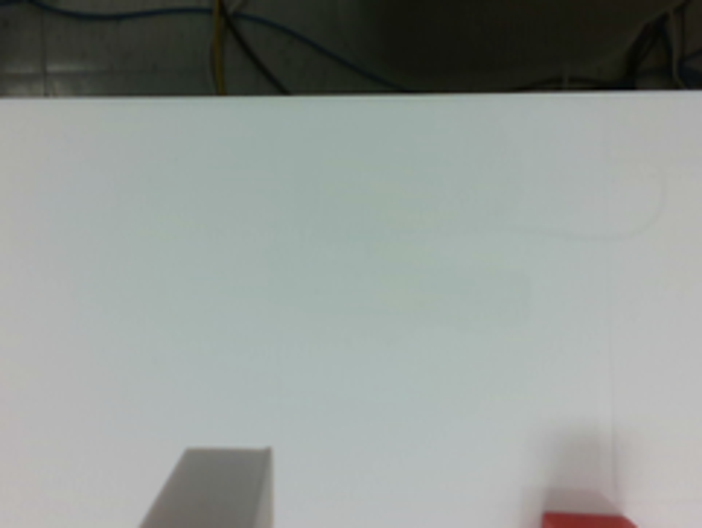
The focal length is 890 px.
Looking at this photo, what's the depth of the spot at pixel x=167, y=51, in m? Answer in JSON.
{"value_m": 1.206}
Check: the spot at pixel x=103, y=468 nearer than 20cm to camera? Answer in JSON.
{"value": false}
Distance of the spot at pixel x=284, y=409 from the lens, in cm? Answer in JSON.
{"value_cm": 30.4}
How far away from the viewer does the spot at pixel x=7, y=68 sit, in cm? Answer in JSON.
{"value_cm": 120.3}
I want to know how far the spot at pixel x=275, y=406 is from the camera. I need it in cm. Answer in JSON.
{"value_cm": 30.4}
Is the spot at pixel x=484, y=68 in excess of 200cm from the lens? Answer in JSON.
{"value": false}
